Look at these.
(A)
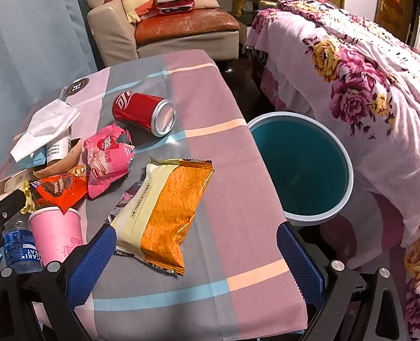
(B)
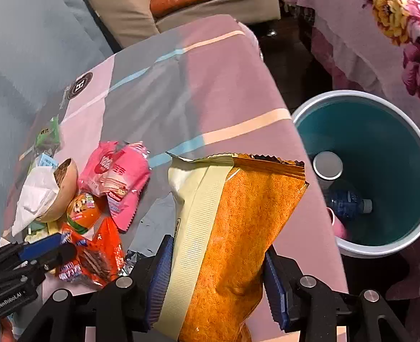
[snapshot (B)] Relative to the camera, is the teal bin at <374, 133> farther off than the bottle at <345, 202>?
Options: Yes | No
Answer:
No
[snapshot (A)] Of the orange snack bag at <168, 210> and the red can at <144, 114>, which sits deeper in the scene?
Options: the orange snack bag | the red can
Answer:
the red can
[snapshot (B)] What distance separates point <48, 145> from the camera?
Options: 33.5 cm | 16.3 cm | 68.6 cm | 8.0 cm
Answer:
33.5 cm
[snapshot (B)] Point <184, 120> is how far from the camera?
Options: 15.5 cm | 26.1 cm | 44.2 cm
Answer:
26.1 cm
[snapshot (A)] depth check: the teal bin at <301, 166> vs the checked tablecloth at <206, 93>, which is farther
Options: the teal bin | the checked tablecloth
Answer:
the teal bin
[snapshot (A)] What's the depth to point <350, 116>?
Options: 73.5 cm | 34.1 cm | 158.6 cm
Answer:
34.1 cm
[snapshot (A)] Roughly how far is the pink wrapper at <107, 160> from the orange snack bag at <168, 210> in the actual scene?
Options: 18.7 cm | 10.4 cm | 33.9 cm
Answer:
10.4 cm
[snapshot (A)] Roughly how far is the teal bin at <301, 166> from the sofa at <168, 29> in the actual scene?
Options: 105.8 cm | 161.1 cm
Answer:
105.8 cm
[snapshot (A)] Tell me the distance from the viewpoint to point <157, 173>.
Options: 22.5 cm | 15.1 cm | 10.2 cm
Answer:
22.5 cm
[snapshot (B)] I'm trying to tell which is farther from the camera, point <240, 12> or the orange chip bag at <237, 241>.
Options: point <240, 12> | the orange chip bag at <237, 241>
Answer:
point <240, 12>
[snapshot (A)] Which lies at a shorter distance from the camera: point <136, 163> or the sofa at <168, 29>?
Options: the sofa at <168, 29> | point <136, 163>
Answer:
point <136, 163>
